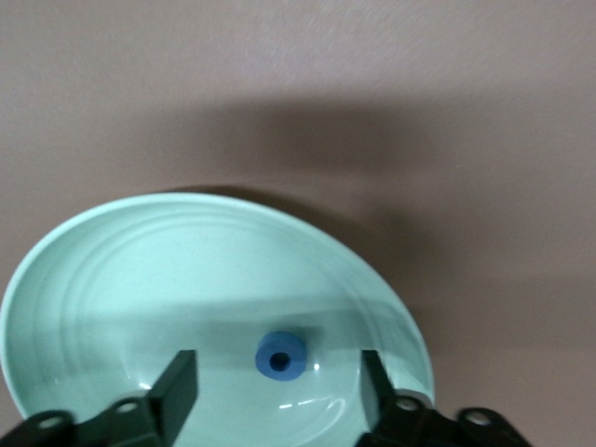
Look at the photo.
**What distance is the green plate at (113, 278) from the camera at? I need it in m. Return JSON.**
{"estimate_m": 0.169}

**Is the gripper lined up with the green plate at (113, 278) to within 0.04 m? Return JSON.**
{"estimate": false}

